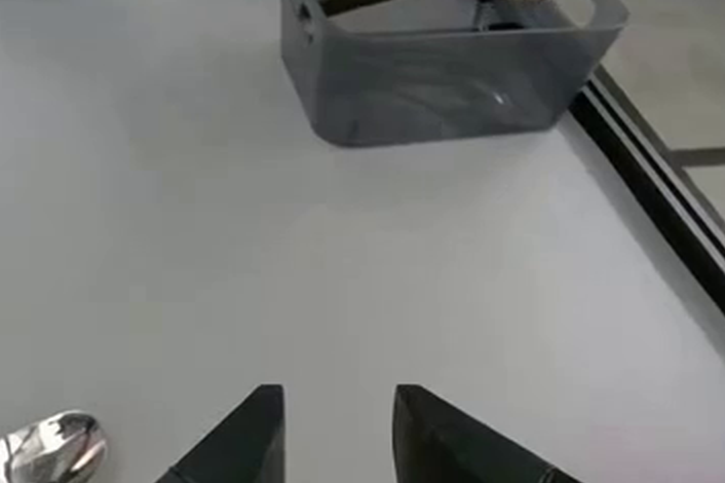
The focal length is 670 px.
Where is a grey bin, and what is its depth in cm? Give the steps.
Pixel: (405, 77)
Edges: (283, 38), (591, 71)
Size in the image = sqrt((591 - 283)**2 + (71 - 38)**2) = 310 px
True size ~ 19.6 cm
Depth = focal length * true size / size in the image = 670 * 19.6 / 310 = 42.4 cm
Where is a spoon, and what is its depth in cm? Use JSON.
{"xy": [40, 463], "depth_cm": 27.3}
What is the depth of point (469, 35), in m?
0.371
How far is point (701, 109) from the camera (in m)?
1.980
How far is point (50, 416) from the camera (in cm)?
29.2
